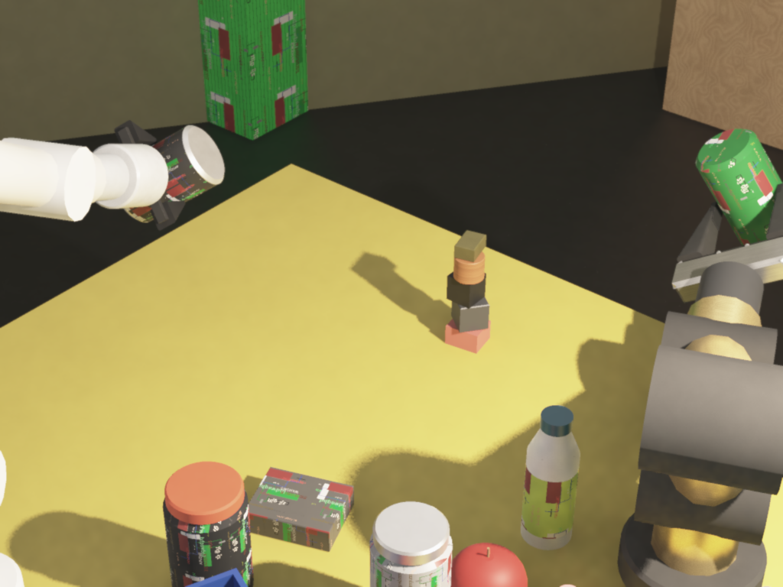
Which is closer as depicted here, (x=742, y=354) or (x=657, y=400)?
(x=657, y=400)

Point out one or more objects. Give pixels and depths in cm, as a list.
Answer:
- cylinder (469, 270): 154.4 cm
- jar (410, 547): 116.3 cm

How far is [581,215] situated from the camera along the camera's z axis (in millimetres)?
3379

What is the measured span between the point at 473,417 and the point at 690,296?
0.286 m

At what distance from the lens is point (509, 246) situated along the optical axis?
3.267 meters

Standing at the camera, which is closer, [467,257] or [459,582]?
[459,582]

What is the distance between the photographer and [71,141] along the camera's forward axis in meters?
3.669

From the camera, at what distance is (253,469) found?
1.439 meters

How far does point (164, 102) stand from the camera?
3697mm

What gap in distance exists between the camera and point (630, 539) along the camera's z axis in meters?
1.310

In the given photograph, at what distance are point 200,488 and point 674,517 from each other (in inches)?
16.28

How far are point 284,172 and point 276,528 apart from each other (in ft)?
2.321

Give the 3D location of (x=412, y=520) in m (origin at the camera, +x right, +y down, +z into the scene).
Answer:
(0.018, 0.192, 1.189)

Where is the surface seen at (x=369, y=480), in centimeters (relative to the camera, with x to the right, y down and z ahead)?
(-2.2, 18.9, 142.6)

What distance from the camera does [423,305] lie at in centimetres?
167.9

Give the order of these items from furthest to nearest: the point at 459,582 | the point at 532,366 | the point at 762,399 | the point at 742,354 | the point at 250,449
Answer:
the point at 532,366 > the point at 250,449 > the point at 742,354 > the point at 459,582 > the point at 762,399

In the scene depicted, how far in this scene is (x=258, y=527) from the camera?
1.355m

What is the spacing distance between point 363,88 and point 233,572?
275.0 centimetres
